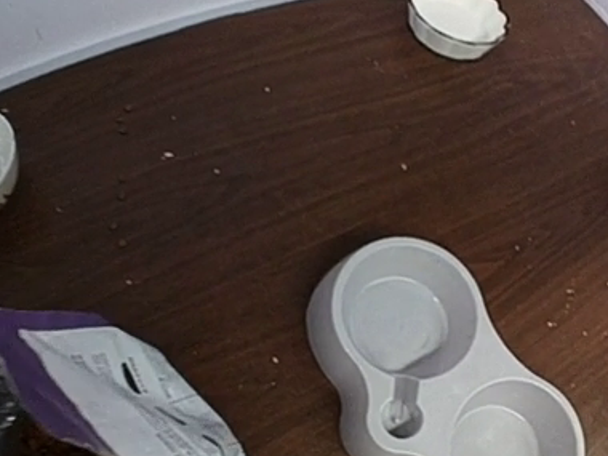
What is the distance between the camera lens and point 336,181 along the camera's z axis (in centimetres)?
55.7

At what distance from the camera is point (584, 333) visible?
506 millimetres

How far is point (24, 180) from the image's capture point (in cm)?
52.0

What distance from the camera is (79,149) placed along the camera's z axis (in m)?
0.54

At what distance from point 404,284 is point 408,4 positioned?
1.400 feet

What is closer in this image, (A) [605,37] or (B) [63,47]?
(B) [63,47]

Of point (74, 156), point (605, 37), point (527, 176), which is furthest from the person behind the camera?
point (605, 37)

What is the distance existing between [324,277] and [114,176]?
0.24 metres

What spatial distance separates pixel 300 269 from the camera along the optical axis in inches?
20.05

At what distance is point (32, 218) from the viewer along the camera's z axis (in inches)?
19.76

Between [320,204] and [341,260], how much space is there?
0.06 metres

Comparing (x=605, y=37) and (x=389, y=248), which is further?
(x=605, y=37)

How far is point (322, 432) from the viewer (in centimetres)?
44.1

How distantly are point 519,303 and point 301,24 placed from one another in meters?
0.43

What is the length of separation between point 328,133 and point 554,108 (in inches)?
12.51

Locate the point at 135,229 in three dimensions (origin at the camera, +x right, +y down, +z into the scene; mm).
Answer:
(-165, 2, 509)

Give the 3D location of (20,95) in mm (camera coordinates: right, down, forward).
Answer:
(-339, -151, 567)

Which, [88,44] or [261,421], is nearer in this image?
[261,421]

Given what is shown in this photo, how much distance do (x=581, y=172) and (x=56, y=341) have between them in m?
0.61

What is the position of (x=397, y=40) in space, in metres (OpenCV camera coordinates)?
(0.118, -0.246, 0.668)

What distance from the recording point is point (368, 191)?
557mm

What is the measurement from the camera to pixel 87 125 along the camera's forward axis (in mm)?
557

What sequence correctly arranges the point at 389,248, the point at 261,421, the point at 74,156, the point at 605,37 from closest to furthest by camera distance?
the point at 261,421 → the point at 389,248 → the point at 74,156 → the point at 605,37
